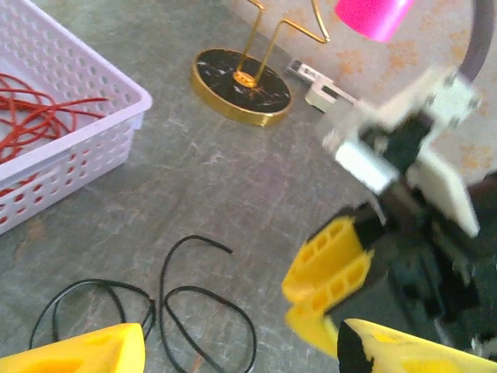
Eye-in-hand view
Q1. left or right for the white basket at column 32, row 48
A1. left

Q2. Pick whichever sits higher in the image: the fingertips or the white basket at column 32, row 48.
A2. the white basket at column 32, row 48

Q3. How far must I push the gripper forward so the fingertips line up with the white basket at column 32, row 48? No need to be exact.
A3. 303 millimeters

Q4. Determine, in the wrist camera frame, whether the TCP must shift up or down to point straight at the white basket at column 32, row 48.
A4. up

